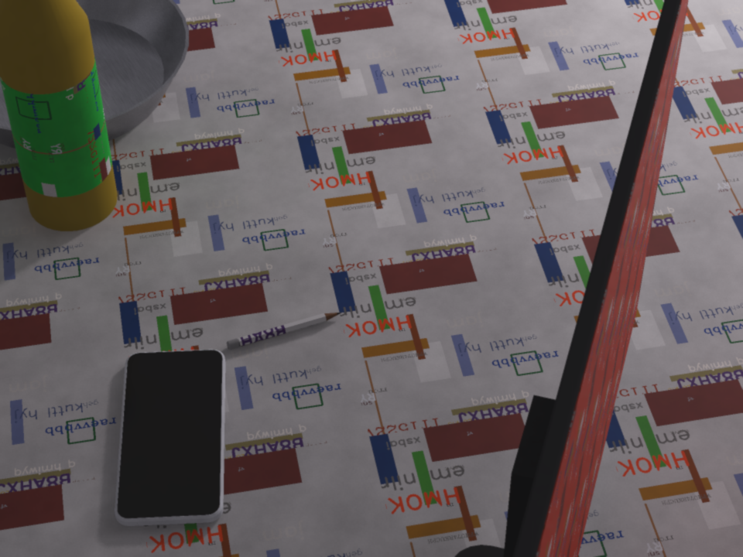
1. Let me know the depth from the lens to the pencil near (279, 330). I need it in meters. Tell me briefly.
Approximately 1.28 metres.
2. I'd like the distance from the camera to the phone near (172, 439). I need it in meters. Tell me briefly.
Maybe 1.20 metres.
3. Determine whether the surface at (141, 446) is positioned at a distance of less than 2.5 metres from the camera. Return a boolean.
true
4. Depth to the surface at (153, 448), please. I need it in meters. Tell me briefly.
About 1.19 metres from the camera.
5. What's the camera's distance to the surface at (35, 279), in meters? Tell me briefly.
It's 1.33 metres away.
